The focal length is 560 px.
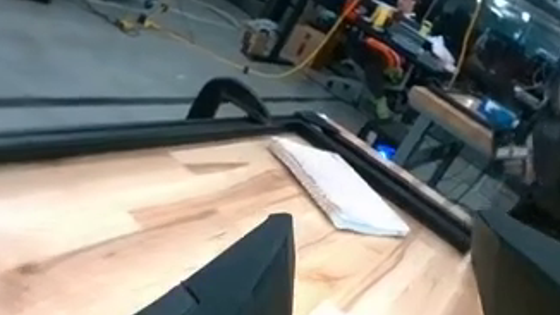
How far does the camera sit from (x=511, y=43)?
4096mm

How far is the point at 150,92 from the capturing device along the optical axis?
3.074 meters

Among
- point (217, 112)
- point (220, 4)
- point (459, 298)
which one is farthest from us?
point (220, 4)

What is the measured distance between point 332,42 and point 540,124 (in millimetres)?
4105

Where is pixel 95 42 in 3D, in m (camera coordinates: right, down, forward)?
(-1.070, -0.677, 3.344)

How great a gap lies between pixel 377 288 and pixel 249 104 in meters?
0.310

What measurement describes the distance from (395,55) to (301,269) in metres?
3.930

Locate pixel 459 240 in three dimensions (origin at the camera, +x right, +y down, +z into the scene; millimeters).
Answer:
(246, 113, 745)

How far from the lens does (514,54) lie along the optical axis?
409.5cm

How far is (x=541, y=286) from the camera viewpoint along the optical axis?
0.247 ft

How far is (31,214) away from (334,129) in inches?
21.47

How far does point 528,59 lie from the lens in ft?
13.366

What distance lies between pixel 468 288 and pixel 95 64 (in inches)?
108.82

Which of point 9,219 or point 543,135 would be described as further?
point 543,135

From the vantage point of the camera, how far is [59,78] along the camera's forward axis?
8.800 ft

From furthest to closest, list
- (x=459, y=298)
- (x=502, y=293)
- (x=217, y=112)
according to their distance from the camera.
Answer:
1. (x=217, y=112)
2. (x=459, y=298)
3. (x=502, y=293)

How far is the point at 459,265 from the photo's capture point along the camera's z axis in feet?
2.282

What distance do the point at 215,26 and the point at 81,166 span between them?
4.788 metres

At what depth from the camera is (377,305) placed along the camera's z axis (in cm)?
51.4

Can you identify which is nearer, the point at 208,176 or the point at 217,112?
the point at 208,176

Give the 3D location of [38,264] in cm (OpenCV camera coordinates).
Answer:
(-14.8, 6.5, 35.9)

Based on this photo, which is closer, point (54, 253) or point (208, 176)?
point (54, 253)

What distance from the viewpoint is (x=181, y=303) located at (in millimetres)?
70
